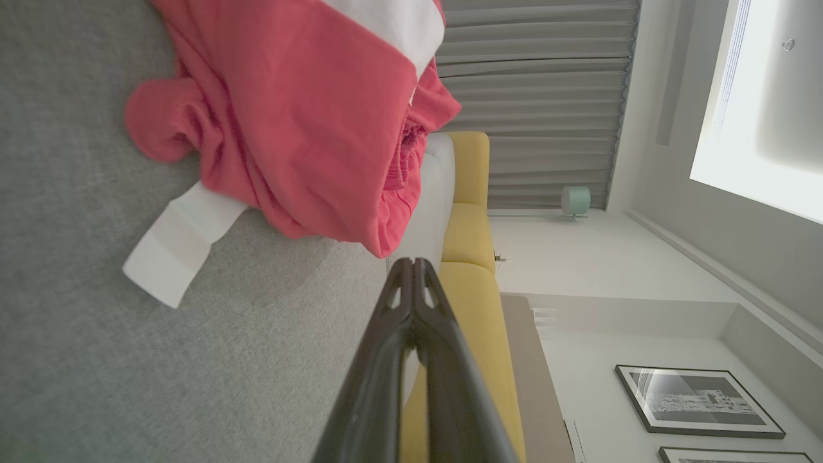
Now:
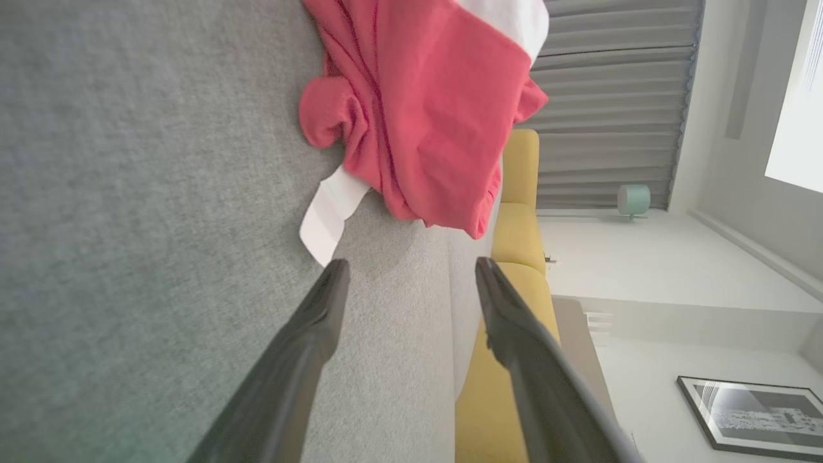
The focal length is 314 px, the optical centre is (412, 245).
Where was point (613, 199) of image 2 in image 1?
[558, 199]
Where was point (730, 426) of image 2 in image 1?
[662, 409]
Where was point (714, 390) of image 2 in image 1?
[648, 376]
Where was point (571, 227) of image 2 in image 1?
[519, 227]
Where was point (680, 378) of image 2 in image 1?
[618, 367]
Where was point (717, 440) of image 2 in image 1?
[651, 423]
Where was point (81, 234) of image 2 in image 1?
out of view
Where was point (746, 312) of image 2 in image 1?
[674, 303]
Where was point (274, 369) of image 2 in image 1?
on the gripper
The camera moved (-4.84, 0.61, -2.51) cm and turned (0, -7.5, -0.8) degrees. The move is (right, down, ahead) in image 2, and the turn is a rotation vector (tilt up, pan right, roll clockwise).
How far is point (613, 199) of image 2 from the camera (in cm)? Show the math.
In image 1: (558, 199)
Lens distortion: small
Without the rotation = (558, 199) rotated by (0, 7.5, 0.8) degrees = (612, 198)
Parallax in x = 612 − 613 = -1 px, too small to triangulate
Estimated depth ≈ 363.0 cm
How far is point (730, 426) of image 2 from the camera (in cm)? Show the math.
In image 1: (662, 409)
Lens distortion: too large to triangulate
Estimated depth ≈ 142.0 cm
